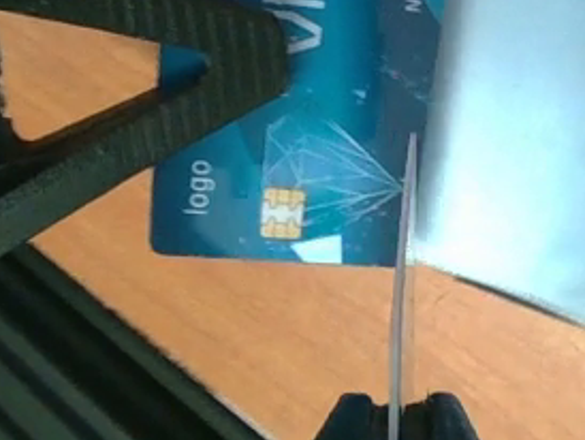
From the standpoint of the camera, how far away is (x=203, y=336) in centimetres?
25.7

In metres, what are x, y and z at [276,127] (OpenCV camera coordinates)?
(-0.003, -0.018, 0.162)

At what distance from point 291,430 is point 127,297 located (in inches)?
2.78

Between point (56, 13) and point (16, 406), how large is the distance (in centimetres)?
23.1

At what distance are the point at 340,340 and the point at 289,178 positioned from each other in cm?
7.1

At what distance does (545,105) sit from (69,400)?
21.8cm

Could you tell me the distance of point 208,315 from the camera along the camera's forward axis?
0.254 metres

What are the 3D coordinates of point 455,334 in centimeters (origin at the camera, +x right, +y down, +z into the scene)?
(3.9, 2.7, 20.0)

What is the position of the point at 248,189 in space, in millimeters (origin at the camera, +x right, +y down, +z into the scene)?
(-8, -6, 166)

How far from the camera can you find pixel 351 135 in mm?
164

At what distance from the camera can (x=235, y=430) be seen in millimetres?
260

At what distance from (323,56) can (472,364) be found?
0.085 metres

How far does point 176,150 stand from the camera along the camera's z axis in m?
0.155

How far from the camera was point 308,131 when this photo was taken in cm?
16.2

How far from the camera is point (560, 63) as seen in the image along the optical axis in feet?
0.504

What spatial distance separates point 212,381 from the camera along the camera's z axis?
25.9 cm

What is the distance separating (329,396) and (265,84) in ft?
0.348

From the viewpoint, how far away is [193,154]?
16.3 centimetres
